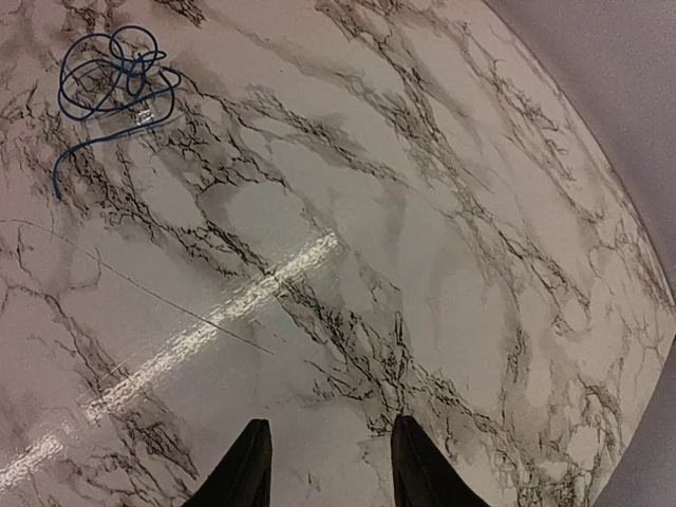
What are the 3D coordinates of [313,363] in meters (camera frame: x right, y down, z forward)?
(-0.009, 0.064, 0.201)

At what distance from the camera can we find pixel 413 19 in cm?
29.1

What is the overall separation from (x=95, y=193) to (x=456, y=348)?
250 millimetres

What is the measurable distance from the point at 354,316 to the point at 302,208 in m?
0.07

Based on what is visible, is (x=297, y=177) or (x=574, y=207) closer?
(x=297, y=177)

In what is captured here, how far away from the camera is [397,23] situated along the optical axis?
283 millimetres

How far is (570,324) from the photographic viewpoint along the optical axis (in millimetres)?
259

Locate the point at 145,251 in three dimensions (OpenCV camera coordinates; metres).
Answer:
(-0.105, 0.001, 0.190)

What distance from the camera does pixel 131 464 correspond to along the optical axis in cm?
16.0

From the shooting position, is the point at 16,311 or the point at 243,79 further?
the point at 243,79

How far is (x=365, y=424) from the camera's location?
0.655 feet

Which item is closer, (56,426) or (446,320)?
(56,426)

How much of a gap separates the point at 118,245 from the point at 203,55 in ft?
0.48

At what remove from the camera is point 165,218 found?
197 millimetres

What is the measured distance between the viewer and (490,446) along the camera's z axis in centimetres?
21.6

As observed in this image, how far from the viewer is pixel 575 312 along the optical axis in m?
0.26

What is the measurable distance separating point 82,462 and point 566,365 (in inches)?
13.95

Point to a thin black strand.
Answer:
[147,290]
